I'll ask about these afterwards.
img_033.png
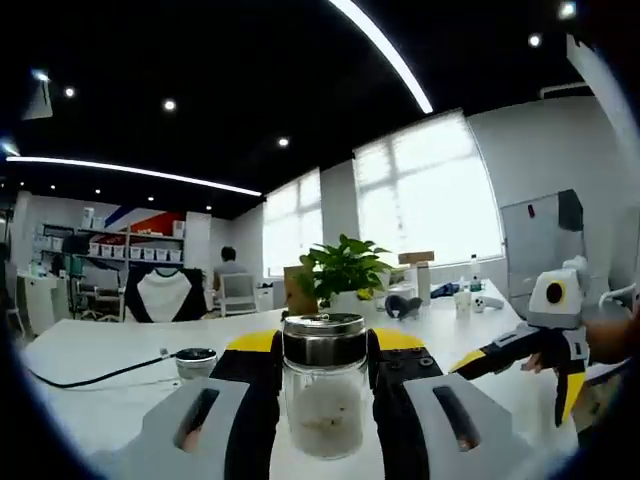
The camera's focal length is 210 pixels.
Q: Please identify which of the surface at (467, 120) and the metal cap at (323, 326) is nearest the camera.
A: The metal cap at (323, 326) is nearer the lens.
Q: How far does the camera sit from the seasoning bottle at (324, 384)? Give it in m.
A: About 0.08 m.
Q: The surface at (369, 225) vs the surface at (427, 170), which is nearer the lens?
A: That's the surface at (427, 170).
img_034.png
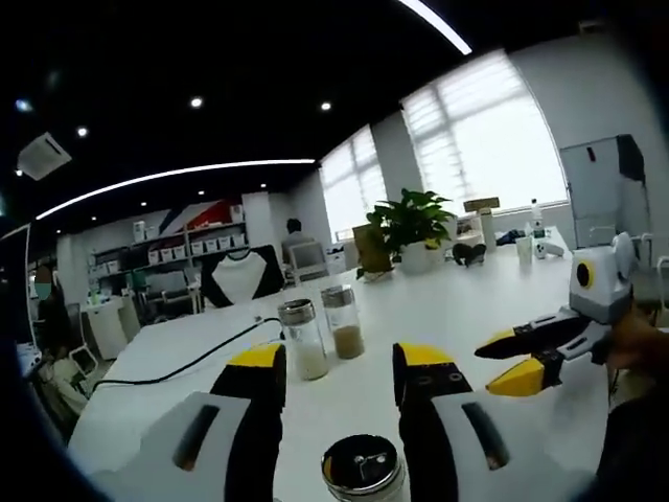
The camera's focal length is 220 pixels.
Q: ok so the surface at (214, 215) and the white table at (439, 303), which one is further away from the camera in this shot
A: The surface at (214, 215) is farther.
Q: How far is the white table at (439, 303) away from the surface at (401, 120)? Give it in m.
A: Approximately 2.81 m.
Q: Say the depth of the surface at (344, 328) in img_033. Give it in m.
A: It's about 0.09 m away.
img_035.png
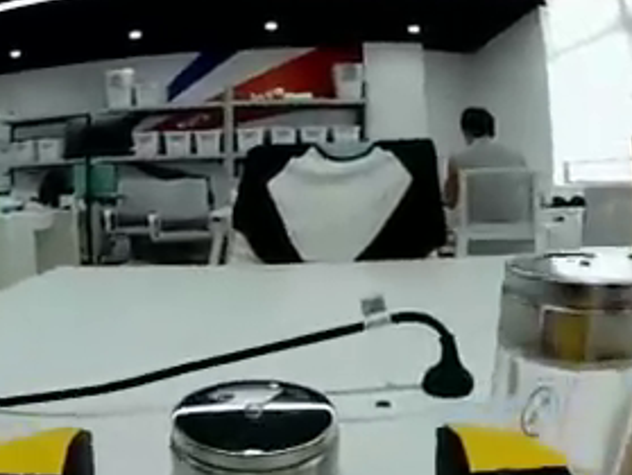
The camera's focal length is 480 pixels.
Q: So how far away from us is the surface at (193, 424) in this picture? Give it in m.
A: Estimated at 0.11 m.
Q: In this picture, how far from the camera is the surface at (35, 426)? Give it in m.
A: Somewhere near 0.25 m.
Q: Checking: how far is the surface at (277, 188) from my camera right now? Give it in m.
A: I'd estimate 1.07 m.
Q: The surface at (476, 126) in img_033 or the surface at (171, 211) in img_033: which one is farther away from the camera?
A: The surface at (171, 211) in img_033, I'd say.
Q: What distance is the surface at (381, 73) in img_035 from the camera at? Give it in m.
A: It's roughly 4.93 m from the lens.
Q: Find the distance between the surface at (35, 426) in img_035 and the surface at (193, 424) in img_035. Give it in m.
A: Estimated: 0.21 m.
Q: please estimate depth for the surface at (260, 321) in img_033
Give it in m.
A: 0.87 m from the camera.
